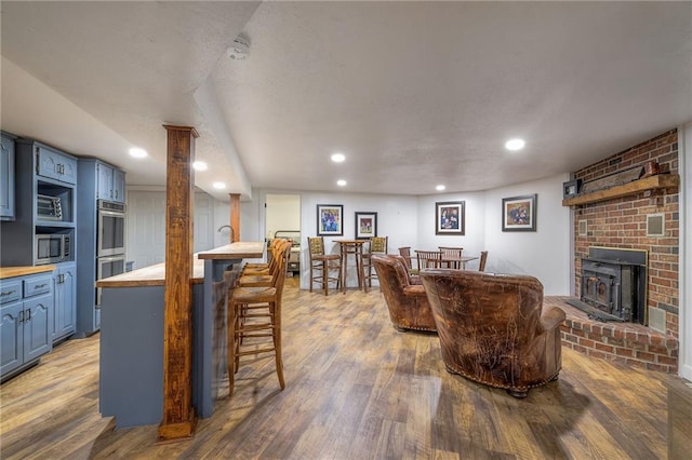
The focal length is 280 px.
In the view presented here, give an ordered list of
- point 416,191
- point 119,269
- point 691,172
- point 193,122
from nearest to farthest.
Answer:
point 193,122 < point 691,172 < point 119,269 < point 416,191

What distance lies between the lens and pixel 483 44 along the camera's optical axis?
1.30 metres

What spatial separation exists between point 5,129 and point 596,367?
5598mm

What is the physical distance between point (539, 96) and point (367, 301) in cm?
396

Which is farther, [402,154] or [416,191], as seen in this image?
[416,191]

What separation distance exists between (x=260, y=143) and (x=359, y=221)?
12.6 ft

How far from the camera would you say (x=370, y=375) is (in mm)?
2418

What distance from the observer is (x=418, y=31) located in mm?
1225

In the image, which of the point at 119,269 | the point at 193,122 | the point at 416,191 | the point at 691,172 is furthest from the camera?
the point at 416,191

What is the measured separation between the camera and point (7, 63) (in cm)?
147

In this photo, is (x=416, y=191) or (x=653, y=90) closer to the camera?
(x=653, y=90)

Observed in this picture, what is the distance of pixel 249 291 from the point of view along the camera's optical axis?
7.34 ft

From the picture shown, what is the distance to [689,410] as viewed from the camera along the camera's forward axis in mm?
1066

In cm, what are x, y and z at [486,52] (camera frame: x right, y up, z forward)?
(68, 86, 135)

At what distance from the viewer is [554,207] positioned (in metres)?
4.35

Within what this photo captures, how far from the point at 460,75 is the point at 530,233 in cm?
421

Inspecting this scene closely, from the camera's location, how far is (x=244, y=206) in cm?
582

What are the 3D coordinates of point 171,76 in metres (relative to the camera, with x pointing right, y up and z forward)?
(-0.78, 0.68, 1.25)

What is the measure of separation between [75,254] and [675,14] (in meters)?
5.01

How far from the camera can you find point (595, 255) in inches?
139

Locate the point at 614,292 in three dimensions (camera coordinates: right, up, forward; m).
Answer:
(2.86, -0.66, 2.99)

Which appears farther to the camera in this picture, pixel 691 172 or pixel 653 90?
pixel 691 172

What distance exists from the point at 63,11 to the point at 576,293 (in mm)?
5343
